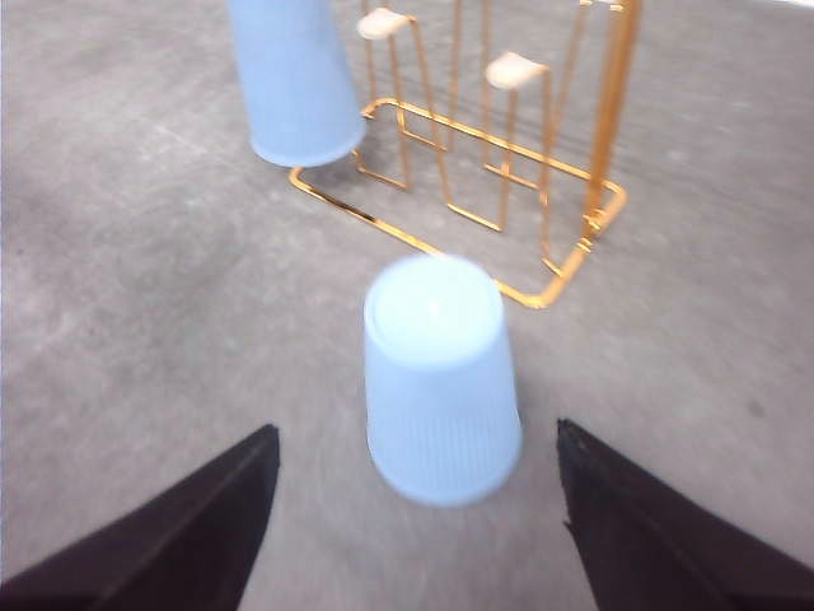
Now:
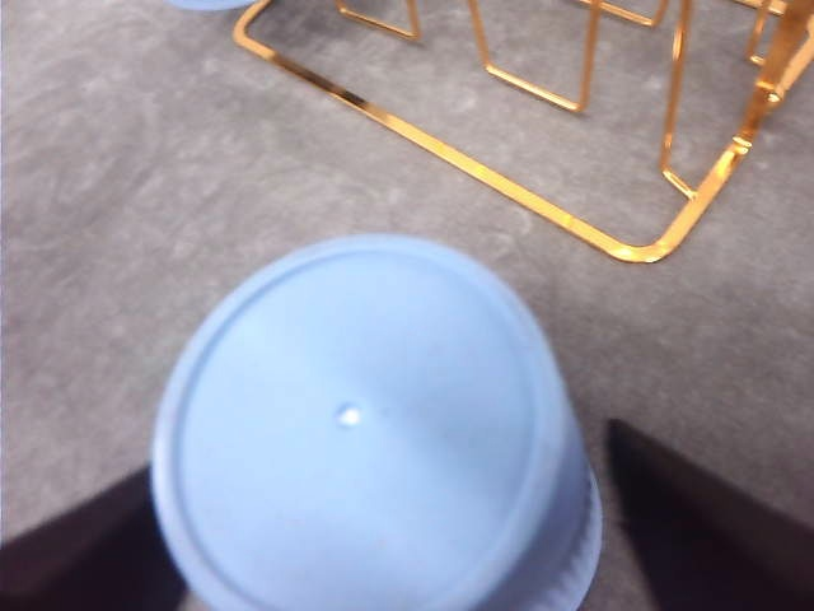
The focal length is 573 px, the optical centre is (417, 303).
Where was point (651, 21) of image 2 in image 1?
[535, 184]
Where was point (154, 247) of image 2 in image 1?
[249, 298]
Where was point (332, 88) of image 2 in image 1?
[356, 211]
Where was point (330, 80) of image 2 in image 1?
[354, 207]
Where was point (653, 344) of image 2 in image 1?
[543, 344]
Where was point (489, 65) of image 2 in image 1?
[449, 203]
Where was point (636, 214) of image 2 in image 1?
[532, 282]
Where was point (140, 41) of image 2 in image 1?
[224, 178]
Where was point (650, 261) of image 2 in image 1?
[541, 307]
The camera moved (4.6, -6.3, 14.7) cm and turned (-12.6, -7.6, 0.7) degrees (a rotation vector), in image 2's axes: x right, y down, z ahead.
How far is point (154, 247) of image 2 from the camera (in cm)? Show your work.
In image 1: (249, 298)
Lens distortion: small
With the camera's turn undone = (249, 298) rotated by (12.6, 7.6, -0.7) degrees = (325, 173)
Parallax in x = 325 - 154 = 171 px
Pixels from centre = 325 - 417 = -92 px
Depth = (focal length · move right - pixels from centre · move ahead) / parallax = (573 · 4.6 - (-92) · 14.7) / 171 = (2635.8 - (-1352.4)) / 171 = 3988.2 / 171 = 23.3 cm
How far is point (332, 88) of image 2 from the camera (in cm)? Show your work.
In image 1: (356, 211)
Lens distortion: small
With the camera's turn undone = (356, 211) rotated by (12.6, 7.6, -0.7) degrees = (429, 76)
Parallax in x = 429 - 332 = 97 px
Pixels from centre = 429 - 417 = 12 px
Depth = (focal length · move right - pixels from centre · move ahead) / parallax = (573 · 4.6 - 12 · 14.7) / 97 = (2635.8 - 176.4) / 97 = 2459.4 / 97 = 25.4 cm
